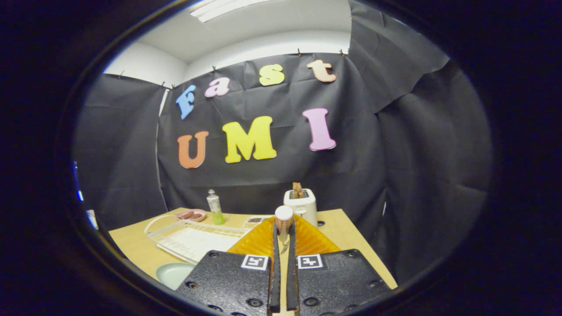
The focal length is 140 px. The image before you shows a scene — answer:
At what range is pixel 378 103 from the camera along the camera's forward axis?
681 millimetres

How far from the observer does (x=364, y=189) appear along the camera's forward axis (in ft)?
2.619

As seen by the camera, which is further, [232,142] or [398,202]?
[232,142]

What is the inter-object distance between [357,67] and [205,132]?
130.7 cm

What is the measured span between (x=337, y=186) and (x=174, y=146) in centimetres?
129.0

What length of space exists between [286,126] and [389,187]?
0.815m

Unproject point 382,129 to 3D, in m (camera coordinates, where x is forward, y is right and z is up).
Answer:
(0.737, 0.630, 0.239)

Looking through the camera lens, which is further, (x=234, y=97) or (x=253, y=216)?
(x=234, y=97)

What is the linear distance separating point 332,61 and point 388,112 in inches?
26.17

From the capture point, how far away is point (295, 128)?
850mm

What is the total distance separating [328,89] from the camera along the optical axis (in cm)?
82.3

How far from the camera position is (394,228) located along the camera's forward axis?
1.889 feet

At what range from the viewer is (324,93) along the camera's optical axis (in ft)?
2.725

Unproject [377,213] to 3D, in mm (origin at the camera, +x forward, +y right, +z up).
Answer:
(781, 656, -423)

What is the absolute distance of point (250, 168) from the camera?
2.822ft

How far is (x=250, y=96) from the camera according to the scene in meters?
0.876

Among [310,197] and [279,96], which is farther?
[279,96]
